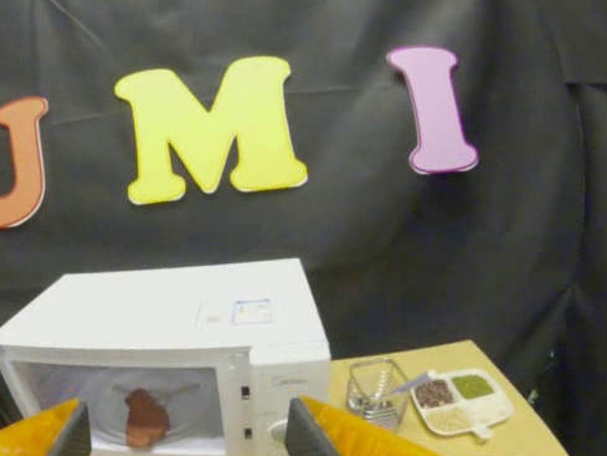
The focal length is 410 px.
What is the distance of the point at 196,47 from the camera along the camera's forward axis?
0.731 m

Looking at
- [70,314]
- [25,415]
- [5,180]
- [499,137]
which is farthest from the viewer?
[499,137]

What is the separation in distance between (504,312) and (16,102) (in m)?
1.272

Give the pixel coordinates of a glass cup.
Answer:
[376,387]

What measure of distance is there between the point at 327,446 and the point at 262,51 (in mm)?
815

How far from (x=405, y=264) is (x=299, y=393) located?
536 mm

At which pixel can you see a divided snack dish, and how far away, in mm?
(463, 399), 575 mm

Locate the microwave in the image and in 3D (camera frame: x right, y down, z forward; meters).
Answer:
[169, 317], at (-0.164, 0.128, 0.462)

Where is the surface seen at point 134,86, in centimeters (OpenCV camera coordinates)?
(-32.2, -33.7, 71.1)

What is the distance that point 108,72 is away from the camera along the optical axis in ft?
2.260

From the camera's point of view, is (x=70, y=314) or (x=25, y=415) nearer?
(x=25, y=415)

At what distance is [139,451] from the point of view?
0.445 meters

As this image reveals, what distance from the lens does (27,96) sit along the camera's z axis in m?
0.654

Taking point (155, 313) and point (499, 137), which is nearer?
point (155, 313)

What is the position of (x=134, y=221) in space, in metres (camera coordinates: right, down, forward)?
(-0.341, -0.017, 0.754)

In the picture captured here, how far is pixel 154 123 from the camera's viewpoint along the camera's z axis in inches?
28.90

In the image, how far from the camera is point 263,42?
752 millimetres

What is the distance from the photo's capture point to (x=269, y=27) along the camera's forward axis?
747 mm

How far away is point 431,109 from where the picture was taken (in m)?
0.793

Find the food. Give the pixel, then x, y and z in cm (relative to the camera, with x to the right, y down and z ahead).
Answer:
(144,416), at (-22.1, 32.5, 49.9)

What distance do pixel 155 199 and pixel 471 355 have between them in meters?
0.744
